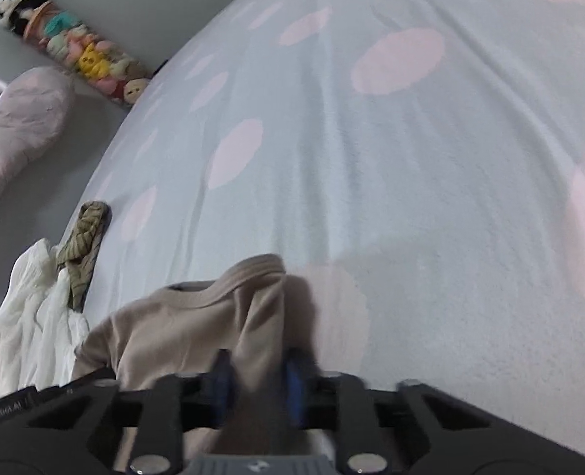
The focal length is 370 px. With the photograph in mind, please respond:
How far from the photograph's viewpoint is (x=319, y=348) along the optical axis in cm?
13.0

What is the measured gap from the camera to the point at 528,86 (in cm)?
12.1

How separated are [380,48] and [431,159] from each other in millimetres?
114

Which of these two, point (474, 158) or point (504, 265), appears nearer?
point (504, 265)

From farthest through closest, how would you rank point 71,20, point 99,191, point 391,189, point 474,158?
point 71,20, point 99,191, point 391,189, point 474,158

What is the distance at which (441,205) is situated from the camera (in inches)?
4.98

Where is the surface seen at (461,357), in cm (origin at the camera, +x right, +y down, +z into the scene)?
(5.0, 3.4, 9.5)

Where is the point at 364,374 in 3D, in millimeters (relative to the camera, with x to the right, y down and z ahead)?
(24, 45, 114)

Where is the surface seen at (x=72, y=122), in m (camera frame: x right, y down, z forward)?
(-1.055, -0.587, 1.503)

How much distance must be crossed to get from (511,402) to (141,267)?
271 millimetres

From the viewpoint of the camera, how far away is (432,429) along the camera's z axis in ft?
0.203

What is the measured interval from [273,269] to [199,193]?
14.8 centimetres

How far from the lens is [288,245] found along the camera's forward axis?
0.171m

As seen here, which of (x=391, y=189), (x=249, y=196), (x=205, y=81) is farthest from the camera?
(x=205, y=81)

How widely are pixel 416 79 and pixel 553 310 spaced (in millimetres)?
135

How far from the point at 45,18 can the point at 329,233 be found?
1.991m

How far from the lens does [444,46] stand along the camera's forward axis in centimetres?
17.0

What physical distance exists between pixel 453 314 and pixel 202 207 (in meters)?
0.192

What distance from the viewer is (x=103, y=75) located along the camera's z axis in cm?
155.7

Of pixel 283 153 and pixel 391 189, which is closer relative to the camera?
pixel 391 189

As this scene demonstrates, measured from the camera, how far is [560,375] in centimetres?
7.2

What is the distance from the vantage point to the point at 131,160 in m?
0.512

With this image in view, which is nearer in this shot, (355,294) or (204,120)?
(355,294)
